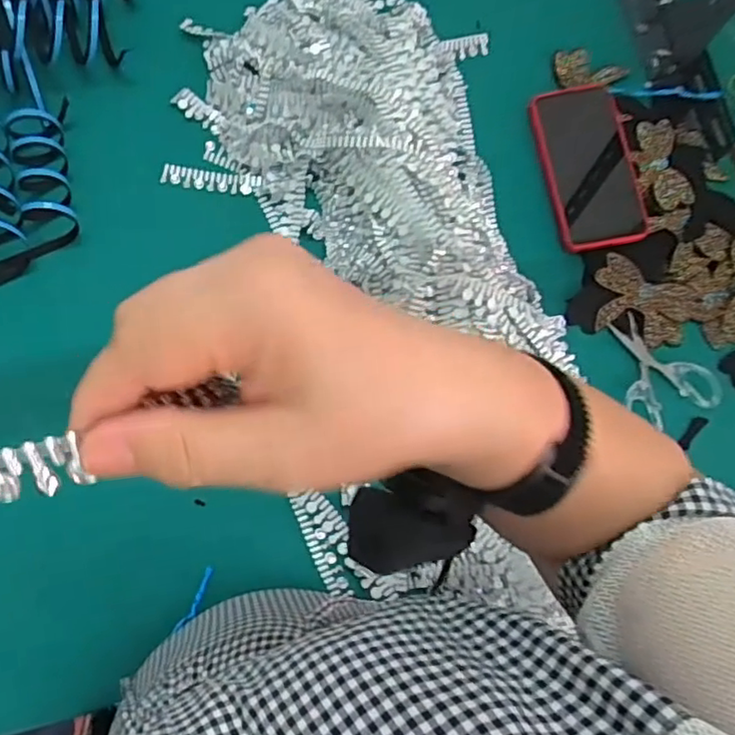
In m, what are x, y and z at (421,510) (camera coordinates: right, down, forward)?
(0.020, 0.060, 0.260)

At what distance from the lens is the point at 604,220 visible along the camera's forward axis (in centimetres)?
94.2

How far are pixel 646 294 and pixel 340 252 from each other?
29.4 centimetres

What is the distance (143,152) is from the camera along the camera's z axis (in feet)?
2.009

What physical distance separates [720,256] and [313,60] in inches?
16.74

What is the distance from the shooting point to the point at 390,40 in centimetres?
64.7

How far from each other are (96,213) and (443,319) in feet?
1.145

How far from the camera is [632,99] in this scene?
2.294 ft

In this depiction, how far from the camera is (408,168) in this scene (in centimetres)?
59.5

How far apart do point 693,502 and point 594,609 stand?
0.062m

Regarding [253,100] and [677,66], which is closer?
[253,100]

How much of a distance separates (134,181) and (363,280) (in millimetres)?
249

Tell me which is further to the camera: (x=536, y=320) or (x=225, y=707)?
(x=536, y=320)

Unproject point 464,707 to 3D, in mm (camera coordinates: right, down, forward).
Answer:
(34, 125, 226)

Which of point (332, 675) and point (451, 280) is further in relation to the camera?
point (451, 280)

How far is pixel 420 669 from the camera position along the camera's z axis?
246 mm

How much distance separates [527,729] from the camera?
220 mm

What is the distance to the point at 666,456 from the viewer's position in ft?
1.013

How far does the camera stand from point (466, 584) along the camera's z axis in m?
0.537

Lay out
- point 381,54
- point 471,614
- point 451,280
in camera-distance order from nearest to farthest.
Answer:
point 471,614
point 451,280
point 381,54

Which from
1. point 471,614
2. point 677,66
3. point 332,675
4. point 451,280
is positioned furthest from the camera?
point 677,66

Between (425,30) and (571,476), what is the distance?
0.575 metres

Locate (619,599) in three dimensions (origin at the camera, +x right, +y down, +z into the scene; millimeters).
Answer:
(103, 99, 276)
